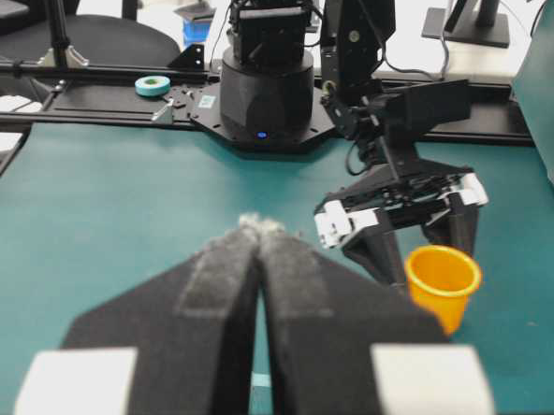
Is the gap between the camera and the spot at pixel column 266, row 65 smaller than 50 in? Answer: yes
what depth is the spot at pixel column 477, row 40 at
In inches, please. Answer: 50.8 in
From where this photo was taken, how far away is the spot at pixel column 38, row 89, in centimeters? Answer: 127.5 cm
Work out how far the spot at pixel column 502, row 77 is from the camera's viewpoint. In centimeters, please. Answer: 113.4 cm
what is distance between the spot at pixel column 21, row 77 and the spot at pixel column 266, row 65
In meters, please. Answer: 0.455 m
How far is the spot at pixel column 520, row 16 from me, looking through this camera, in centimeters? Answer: 147.1 cm
